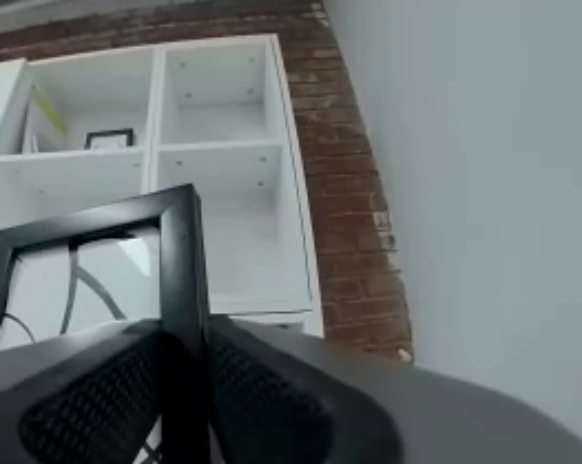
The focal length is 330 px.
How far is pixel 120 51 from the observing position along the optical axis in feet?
2.271

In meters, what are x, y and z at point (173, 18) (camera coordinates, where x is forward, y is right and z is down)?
(1.143, -0.451, -0.886)

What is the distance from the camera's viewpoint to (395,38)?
811 mm

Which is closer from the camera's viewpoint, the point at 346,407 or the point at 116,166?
the point at 346,407

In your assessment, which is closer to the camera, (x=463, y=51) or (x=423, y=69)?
(x=463, y=51)

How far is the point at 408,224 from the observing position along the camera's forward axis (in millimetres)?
896

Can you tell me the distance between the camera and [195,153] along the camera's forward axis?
65.5 centimetres

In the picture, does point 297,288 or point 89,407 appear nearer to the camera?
point 89,407

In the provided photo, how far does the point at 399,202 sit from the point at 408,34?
0.429 metres

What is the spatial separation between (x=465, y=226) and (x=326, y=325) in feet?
1.311

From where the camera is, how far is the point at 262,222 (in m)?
0.852

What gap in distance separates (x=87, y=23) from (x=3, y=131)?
870 millimetres

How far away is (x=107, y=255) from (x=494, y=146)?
0.646 metres

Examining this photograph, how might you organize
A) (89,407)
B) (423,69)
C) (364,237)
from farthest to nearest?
(364,237)
(423,69)
(89,407)

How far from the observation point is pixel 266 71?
0.801 meters

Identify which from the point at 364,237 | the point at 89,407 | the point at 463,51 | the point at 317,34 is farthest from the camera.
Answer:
the point at 317,34

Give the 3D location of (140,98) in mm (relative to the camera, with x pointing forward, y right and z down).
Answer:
(855, -431, -388)

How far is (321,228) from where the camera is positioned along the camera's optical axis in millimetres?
952

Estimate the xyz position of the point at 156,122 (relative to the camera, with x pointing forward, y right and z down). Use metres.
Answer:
(0.639, -0.280, -0.228)

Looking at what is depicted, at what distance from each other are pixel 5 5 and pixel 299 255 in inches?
64.80

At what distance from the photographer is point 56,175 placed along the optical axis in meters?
0.645

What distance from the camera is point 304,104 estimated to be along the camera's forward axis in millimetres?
1080

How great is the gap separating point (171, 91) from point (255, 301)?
1.830 ft
